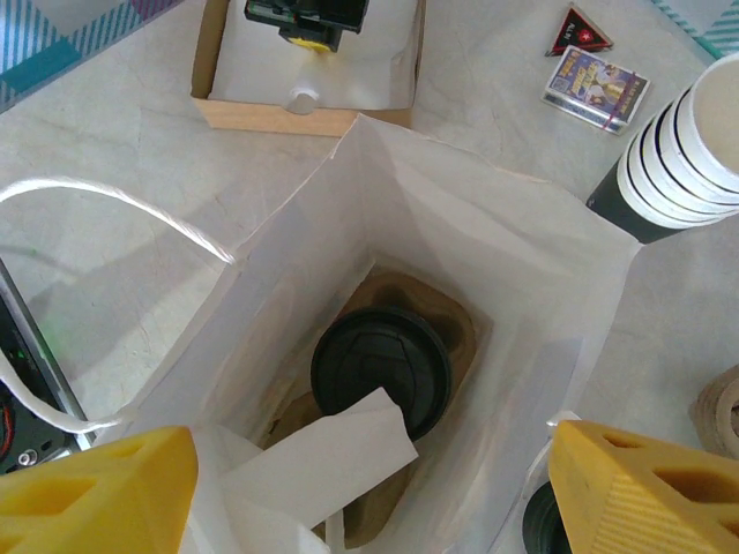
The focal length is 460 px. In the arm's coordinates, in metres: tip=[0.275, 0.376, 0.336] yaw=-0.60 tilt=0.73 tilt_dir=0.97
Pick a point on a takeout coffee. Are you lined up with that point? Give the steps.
Takeout coffee: at (381, 372)
Spot straight below the gripper: (370, 421)
Gap right in the image ~ 0.007 m
Gap up in the image ~ 0.028 m
Image right, in the arm's axes = (cos(yaw), sin(yaw)) = (cos(-0.60), sin(-0.60)) = (0.825, -0.565)
Image up, in the arm's axes = (-sin(yaw), cos(yaw)) = (0.565, 0.825)
Move = gap right * image right + gap up * image up = 0.007 * (0.825, -0.565) + 0.028 * (0.565, 0.825) = (0.022, 0.019) m
New position = tip + move = (0.275, 0.376) + (0.022, 0.019) = (0.297, 0.395) m
Length of the move = sqrt(0.022**2 + 0.019**2) = 0.029 m
Lined up (within 0.02 m)? 0.029 >= 0.02, so no
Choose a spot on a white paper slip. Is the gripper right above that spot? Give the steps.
White paper slip: at (335, 450)
Spot straight below the gripper: (370, 421)
Gap right in the image ~ -0.019 m
Gap up in the image ~ -0.014 m
Image right, in the arm's axes = (cos(yaw), sin(yaw)) = (cos(-0.60), sin(-0.60)) = (0.825, -0.565)
Image up, in the arm's axes = (-sin(yaw), cos(yaw)) = (0.565, 0.825)
Move = gap right * image right + gap up * image up = -0.019 * (0.825, -0.565) + (-0.014) * (0.565, 0.825) = (-0.024, -0.001) m
New position = tip + move = (0.275, 0.376) + (-0.024, -0.001) = (0.251, 0.375) m
Length of the move = sqrt((-0.024)**2 + (-0.001)**2) = 0.024 m
Lined up (within 0.02 m)? 0.024 >= 0.02, so no
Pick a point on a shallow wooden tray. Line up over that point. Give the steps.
Shallow wooden tray: at (300, 115)
Spot straight below the gripper: (370, 421)
Gap right in the image ~ -0.062 m
Gap up in the image ~ 0.275 m
Image right, in the arm's axes = (cos(yaw), sin(yaw)) = (cos(-0.60), sin(-0.60)) = (0.825, -0.565)
Image up, in the arm's axes = (-sin(yaw), cos(yaw)) = (0.565, 0.825)
Move = gap right * image right + gap up * image up = -0.062 * (0.825, -0.565) + 0.275 * (0.565, 0.825) = (0.104, 0.262) m
New position = tip + move = (0.275, 0.376) + (0.104, 0.262) = (0.379, 0.638) m
Length of the move = sqrt(0.104**2 + 0.262**2) = 0.282 m
Already lined up (within 0.02 m)? 0.282 >= 0.02, so no
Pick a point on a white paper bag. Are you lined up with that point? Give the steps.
White paper bag: at (508, 266)
Spot straight below the gripper: (370, 421)
Gap right in the image ~ 0.071 m
Gap up in the image ~ 0.077 m
Image right, in the arm's axes = (cos(yaw), sin(yaw)) = (cos(-0.60), sin(-0.60)) = (0.825, -0.565)
Image up, in the arm's axes = (-sin(yaw), cos(yaw)) = (0.565, 0.825)
Move = gap right * image right + gap up * image up = 0.071 * (0.825, -0.565) + 0.077 * (0.565, 0.825) = (0.102, 0.023) m
New position = tip + move = (0.275, 0.376) + (0.102, 0.023) = (0.377, 0.399) m
Length of the move = sqrt(0.102**2 + 0.023**2) = 0.105 m
Lined up (within 0.02 m)? 0.105 >= 0.02, so no
